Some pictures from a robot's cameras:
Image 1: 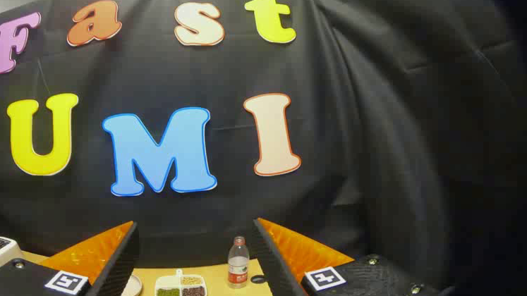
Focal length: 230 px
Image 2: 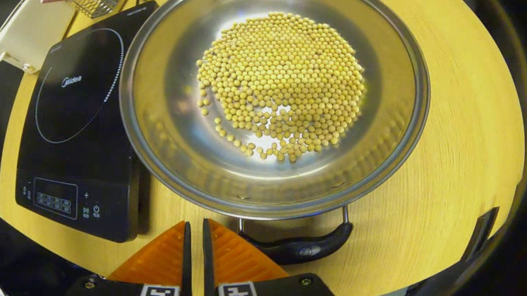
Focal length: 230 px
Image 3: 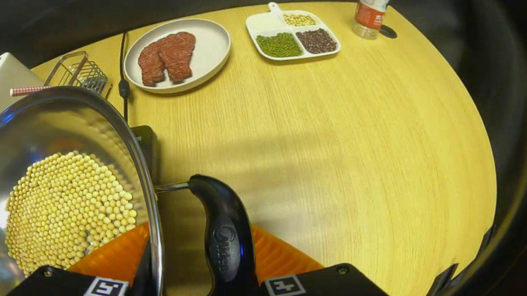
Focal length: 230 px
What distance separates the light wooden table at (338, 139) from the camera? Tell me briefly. About 278 millimeters.
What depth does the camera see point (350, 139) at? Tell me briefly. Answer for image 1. It's roughly 820 millimeters from the lens.
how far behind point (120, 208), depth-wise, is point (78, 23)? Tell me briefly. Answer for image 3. Point (78, 23) is farther by 154 millimeters.
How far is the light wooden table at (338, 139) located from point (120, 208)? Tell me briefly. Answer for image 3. Best guess: 255 millimeters.
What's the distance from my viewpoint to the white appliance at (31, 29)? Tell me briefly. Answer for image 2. It's 204 millimeters away.
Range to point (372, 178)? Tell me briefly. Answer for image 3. About 258 millimeters.
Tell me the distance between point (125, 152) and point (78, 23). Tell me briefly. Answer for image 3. Estimated: 479 millimeters.
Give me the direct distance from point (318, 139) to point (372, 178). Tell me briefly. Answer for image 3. The distance is about 91 millimeters.
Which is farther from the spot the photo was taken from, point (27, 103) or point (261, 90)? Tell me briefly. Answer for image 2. Point (27, 103).
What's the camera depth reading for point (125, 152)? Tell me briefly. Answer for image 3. About 147 millimeters.
